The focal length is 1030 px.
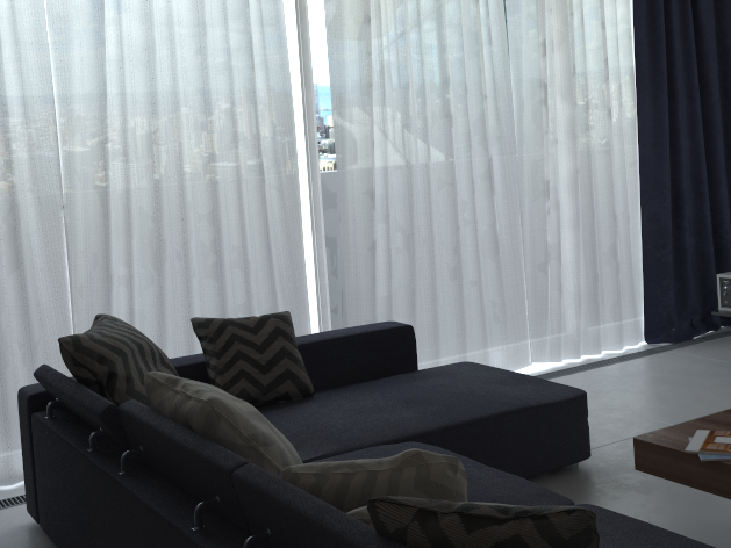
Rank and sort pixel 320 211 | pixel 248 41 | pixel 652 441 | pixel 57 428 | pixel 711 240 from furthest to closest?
pixel 711 240 → pixel 320 211 → pixel 248 41 → pixel 57 428 → pixel 652 441

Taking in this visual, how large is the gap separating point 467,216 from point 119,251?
1832 mm

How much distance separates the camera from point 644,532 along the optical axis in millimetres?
2522

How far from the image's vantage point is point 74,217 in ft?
14.4

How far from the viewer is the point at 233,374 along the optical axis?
3.93 metres

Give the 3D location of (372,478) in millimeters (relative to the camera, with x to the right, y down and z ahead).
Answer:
(16, 419, 2163)

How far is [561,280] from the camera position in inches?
225

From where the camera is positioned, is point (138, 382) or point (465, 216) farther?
point (465, 216)

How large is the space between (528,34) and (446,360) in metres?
1.83

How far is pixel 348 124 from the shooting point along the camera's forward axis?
501cm

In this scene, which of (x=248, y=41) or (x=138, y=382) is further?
(x=248, y=41)

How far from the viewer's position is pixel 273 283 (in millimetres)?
4840

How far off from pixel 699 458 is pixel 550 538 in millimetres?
1454

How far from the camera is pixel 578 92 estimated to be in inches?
225

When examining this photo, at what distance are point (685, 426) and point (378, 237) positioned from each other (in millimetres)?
2220

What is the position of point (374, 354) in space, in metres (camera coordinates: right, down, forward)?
(0.04, 0.34, 4.43)

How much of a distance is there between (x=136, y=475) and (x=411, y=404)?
1.25m

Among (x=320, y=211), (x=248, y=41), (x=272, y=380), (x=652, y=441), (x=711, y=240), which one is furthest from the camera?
(x=711, y=240)

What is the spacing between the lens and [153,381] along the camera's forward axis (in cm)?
290

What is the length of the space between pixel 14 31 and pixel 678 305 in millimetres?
4101

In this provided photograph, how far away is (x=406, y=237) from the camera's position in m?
5.16

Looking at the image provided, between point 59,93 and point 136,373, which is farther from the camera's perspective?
point 59,93

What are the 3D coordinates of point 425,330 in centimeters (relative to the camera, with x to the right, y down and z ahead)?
(31, 28, 529)
